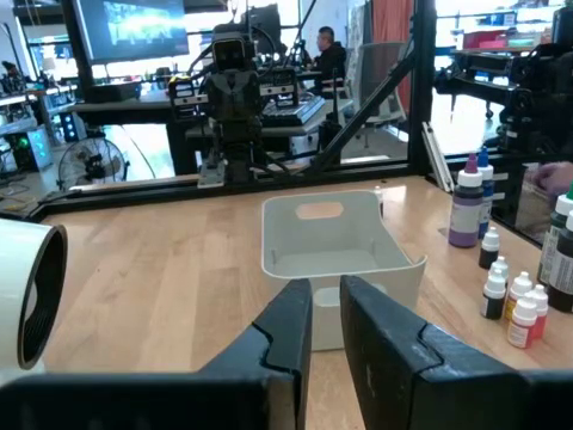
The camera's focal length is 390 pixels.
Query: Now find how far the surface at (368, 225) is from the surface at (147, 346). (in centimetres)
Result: 27.9 cm
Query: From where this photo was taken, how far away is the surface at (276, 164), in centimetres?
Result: 81.1 cm
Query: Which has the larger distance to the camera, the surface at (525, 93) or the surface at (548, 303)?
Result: The surface at (525, 93)
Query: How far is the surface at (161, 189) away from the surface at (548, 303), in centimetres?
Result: 66.2 cm
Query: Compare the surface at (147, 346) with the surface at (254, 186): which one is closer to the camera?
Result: The surface at (147, 346)
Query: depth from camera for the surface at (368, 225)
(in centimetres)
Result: 47.0 cm
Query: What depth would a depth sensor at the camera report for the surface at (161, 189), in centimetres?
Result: 77.6 cm
